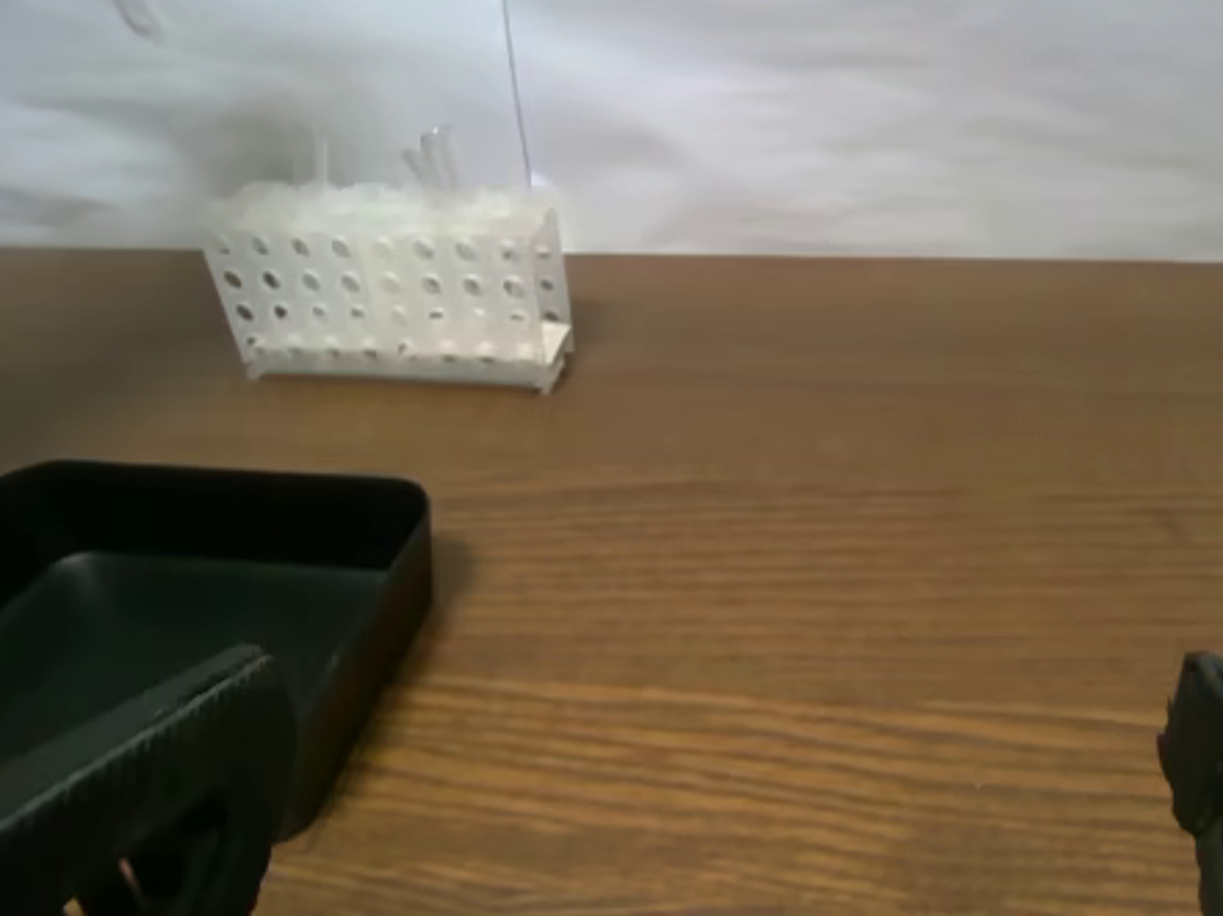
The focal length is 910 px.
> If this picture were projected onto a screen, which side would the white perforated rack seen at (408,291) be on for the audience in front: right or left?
left
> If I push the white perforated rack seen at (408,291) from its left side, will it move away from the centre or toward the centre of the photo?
toward the centre
